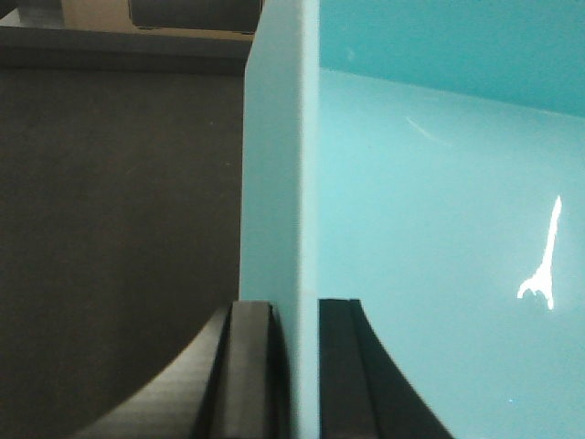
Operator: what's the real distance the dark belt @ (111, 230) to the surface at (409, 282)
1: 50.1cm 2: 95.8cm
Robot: 1
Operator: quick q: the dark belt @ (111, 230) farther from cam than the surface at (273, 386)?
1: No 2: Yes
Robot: 2
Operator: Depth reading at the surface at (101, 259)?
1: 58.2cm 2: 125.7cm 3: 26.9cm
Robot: 1
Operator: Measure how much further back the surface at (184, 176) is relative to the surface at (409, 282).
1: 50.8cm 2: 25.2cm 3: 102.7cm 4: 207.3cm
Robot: 1
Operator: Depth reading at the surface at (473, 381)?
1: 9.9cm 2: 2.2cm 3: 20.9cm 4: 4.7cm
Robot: 3
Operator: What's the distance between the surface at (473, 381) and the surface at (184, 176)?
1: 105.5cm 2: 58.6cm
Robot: 2
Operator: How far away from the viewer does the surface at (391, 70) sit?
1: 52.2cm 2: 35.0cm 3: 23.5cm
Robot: 3
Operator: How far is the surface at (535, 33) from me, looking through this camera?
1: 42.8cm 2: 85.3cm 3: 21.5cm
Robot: 3
